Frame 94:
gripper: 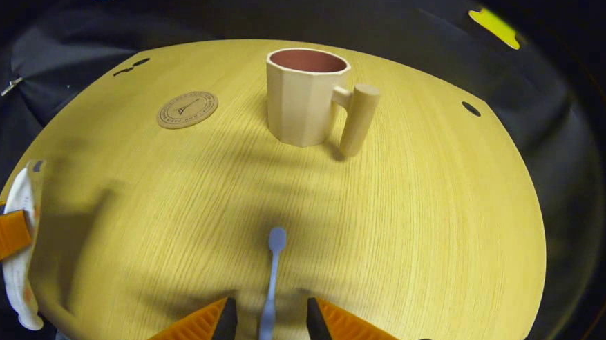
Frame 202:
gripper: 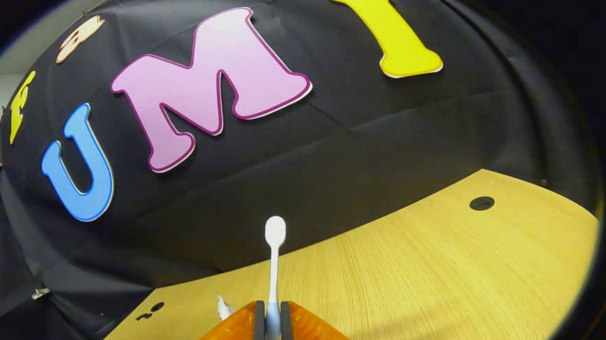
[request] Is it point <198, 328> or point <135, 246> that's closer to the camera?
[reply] point <198, 328>
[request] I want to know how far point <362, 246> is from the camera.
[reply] 374 millimeters
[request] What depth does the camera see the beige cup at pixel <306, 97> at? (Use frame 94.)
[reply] 183 millimeters
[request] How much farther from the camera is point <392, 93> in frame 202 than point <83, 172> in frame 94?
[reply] 193 millimeters
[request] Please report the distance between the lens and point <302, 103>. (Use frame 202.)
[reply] 381 millimeters
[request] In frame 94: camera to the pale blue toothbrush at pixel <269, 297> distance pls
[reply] 135 millimeters
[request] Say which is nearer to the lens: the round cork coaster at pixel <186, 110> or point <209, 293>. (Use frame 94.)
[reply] point <209, 293>
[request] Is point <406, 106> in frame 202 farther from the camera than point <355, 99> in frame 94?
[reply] yes
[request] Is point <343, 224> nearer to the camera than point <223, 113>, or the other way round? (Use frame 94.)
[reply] point <343, 224>
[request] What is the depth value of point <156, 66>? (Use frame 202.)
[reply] 336 millimeters
